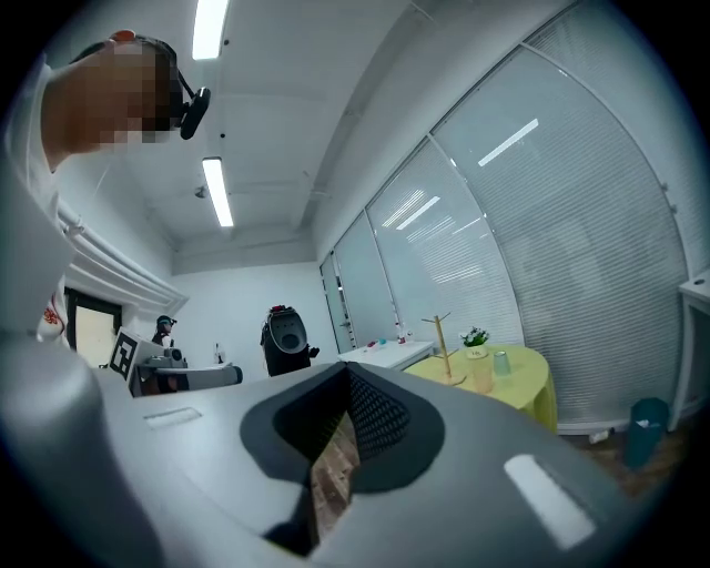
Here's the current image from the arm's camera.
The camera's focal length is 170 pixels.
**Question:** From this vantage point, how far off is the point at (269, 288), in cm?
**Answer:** ~313.3 centimetres

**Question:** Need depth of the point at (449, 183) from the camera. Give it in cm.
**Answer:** ~103.9 centimetres

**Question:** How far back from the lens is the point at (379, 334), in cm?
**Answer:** ~200.3 centimetres

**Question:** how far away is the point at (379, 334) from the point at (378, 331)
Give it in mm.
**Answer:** ~44 millimetres

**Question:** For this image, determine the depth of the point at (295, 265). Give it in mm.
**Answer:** ~3522 millimetres

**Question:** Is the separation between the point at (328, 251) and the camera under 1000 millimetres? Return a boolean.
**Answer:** false

